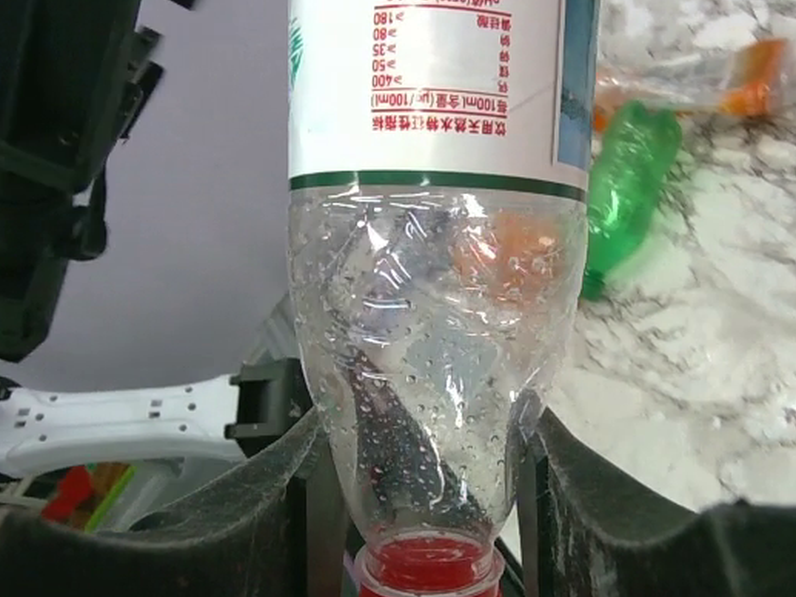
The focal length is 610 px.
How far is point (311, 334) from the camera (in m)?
0.11
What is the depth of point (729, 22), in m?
0.53
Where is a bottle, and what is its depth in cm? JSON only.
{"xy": [441, 156], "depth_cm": 9.6}
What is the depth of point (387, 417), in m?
0.11
